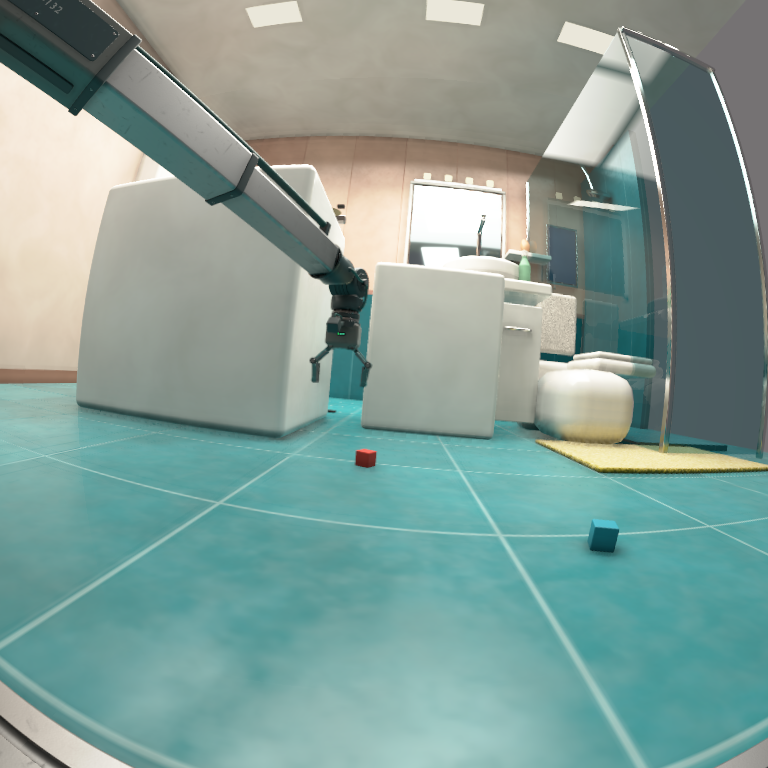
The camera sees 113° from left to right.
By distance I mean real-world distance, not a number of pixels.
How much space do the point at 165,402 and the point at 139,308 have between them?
0.326 meters

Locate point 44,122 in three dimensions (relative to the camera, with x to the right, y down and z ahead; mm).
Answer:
(-1913, -1474, 1237)

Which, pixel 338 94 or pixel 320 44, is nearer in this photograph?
pixel 320 44

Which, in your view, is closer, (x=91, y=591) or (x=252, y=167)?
(x=91, y=591)

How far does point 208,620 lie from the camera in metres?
0.243

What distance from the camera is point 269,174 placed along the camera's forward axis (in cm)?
58.9

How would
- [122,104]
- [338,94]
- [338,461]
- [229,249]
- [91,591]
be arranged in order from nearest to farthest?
1. [91,591]
2. [122,104]
3. [338,461]
4. [229,249]
5. [338,94]

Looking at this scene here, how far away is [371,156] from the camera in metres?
3.343

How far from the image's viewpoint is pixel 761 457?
1.176 m

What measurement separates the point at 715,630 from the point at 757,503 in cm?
64.5

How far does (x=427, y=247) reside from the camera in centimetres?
330.6

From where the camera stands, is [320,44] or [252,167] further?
[320,44]

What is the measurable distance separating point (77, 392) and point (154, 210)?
27.54 inches

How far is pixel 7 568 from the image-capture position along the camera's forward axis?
0.669 ft

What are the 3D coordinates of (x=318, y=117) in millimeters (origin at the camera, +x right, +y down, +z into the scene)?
(-615, -2502, 3041)

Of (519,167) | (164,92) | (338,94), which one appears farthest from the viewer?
(519,167)

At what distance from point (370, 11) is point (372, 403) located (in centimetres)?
252.6

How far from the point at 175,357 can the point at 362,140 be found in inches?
129.06

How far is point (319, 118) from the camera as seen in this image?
3.057 m

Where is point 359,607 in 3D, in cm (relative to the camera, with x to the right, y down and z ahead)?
(-2.1, 19.3, 29.9)

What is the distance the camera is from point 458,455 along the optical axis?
1.098 meters

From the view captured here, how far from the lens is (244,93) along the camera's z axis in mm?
2614

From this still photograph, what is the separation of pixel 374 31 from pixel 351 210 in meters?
1.675
